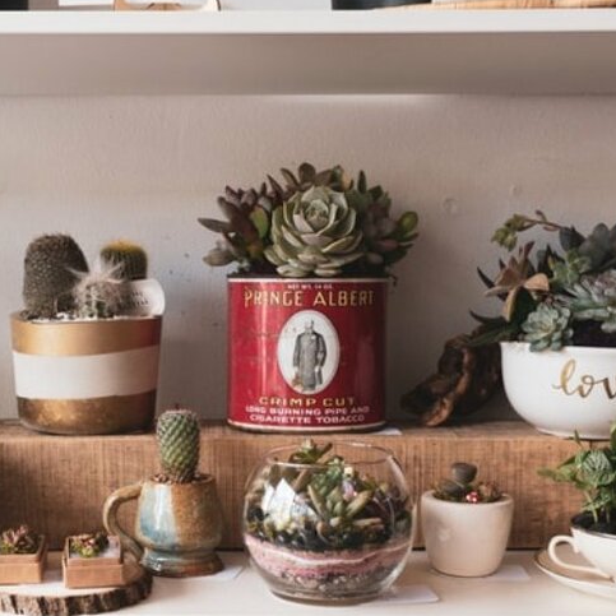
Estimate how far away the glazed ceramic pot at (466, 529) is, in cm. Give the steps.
Opposite edges: (420, 523), (512, 523)
Real size ≈ 6.0 cm
Apparent size = 512 − 420 = 92 px
Focal length ≈ 1070 px
Distance from the camera = focal length × real size ÷ apparent size = 1070 × 6.0 ÷ 92 = 69.8 cm
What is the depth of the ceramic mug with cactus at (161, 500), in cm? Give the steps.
Opposite edges: (170, 409), (170, 577)
Real size ≈ 10.9 cm
Apparent size = 577 − 409 = 168 px
Distance from the camera = focal length × real size ÷ apparent size = 1070 × 10.9 ÷ 168 = 69.4 cm
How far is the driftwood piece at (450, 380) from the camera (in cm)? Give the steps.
Opposite edges: (492, 342), (425, 427)
Real size ≈ 8.2 cm
Apparent size = √((492 − 425)² + (427 − 342)²) = 108 px
Distance from the camera = focal length × real size ÷ apparent size = 1070 × 8.2 ÷ 108 = 81.2 cm
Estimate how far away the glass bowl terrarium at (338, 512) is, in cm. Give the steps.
Opposite edges: (241, 523), (415, 523)
Real size ≈ 10.4 cm
Apparent size = 415 − 241 = 174 px
Distance from the camera = focal length × real size ÷ apparent size = 1070 × 10.4 ÷ 174 = 64.0 cm
